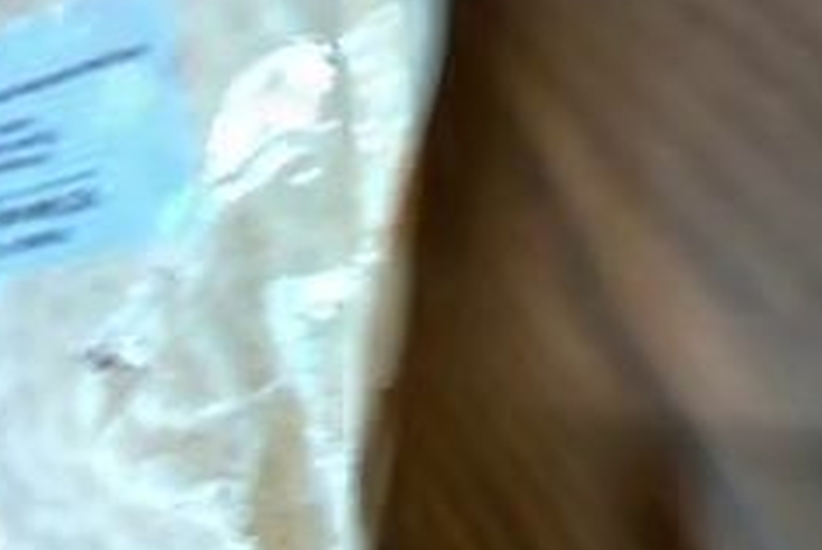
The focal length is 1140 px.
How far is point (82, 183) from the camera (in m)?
0.151
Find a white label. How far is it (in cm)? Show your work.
Pixel: (43, 117)
Endpoints: (23, 23), (71, 256)
Span in the image = sqrt((71 - 23)^2 + (256 - 23)^2) = 238 px
Physical span: about 3.2 cm
Depth = focal length * physical span / span in the image = 1140 * 3.2 / 238 = 15.3 cm
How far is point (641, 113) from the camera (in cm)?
14.2
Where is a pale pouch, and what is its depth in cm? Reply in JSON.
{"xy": [159, 47], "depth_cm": 14.5}
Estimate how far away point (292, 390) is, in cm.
14.2
